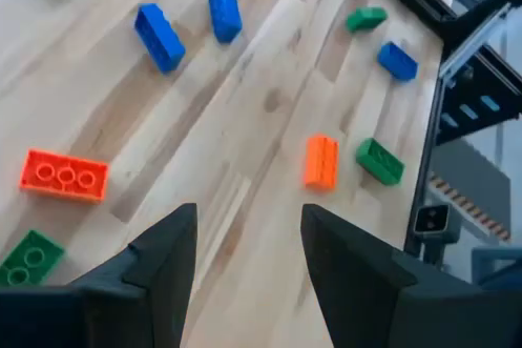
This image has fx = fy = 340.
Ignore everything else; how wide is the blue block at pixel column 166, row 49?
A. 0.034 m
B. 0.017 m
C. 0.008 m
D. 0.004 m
A.
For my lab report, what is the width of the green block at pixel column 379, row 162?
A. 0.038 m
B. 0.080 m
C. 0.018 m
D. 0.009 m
A.
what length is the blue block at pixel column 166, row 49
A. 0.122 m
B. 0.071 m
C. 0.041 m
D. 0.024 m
B.
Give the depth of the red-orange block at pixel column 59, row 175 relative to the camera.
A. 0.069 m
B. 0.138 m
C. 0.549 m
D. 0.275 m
D.
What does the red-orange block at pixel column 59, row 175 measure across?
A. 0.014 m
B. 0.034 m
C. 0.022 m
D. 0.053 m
B.
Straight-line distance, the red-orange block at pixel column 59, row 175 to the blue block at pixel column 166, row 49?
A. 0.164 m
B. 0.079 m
A.
